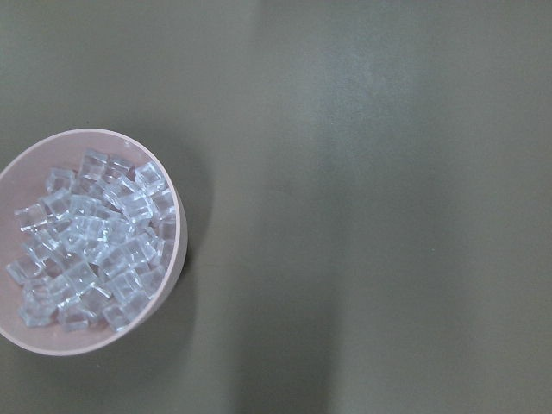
Prompt: Report the depth value at the ice at (95, 250). (in mm)
Response: 389 millimeters

Prompt: Report the depth value at the spot at (509, 105). (in mm)
Response: 418 millimeters

Prompt: Report the depth value at the spot at (391, 247). (in mm)
Response: 401 millimeters

Prompt: Report the depth value at the spot at (88, 104). (in mm)
Response: 494 millimeters

Prompt: Report the depth value at the spot at (485, 129). (in mm)
Response: 415 millimeters

Prompt: Report the depth value at the spot at (333, 392). (in mm)
Response: 378 millimeters

